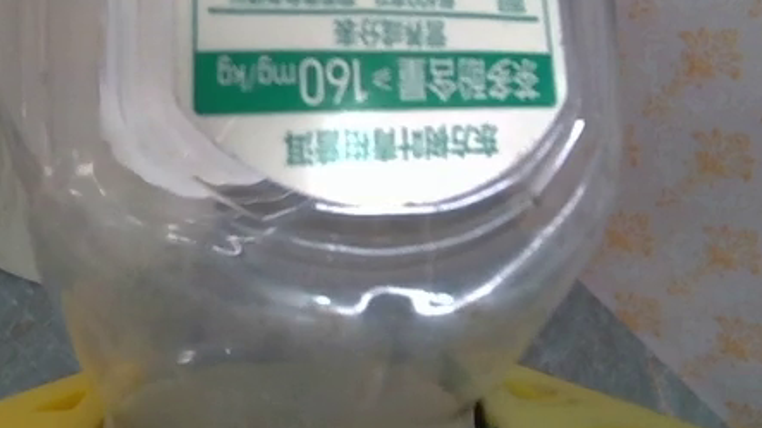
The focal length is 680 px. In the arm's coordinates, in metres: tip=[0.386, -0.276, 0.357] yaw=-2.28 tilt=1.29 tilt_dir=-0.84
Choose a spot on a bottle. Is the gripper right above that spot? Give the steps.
Bottle: at (332, 73)
Where the gripper would land: (299, 392)
Error right in the image ≈ -0.019 m (as if seen from straight overhead; perspective puts the point's pixel right of the landing spot)
Error up in the image ≈ 0.001 m
Image right, in the arm's axes = (cos(yaw), sin(yaw)) = (cos(-2.28), sin(-2.28)) = (-0.651, -0.759)
Image up, in the arm's axes = (-sin(yaw), cos(yaw)) = (0.759, -0.651)
Move = error right × image right + error up × image up = -0.019 × (-0.651, -0.759) + 0.001 × (0.759, -0.651) = (0.013, 0.014) m
New position = tip + move = (0.386, -0.276) + (0.013, 0.014) = (0.399, -0.262) m
Distance to move = √(0.013² + 0.014²) = 0.019 m
Lined up (within 0.02 m)? 0.019 < 0.02, so yes
